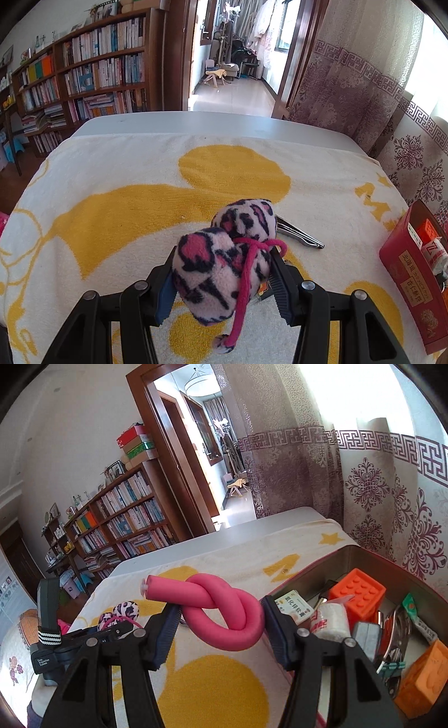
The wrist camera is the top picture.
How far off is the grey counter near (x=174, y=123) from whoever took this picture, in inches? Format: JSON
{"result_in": 14.6}
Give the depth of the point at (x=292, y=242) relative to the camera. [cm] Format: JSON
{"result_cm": 18.3}
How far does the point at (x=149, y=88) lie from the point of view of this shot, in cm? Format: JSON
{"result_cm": 98.3}
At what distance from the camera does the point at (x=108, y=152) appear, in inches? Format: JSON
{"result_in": 10.5}
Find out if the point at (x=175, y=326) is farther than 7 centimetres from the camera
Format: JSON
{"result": true}
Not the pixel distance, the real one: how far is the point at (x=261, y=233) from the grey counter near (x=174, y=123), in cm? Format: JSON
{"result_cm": 33.4}
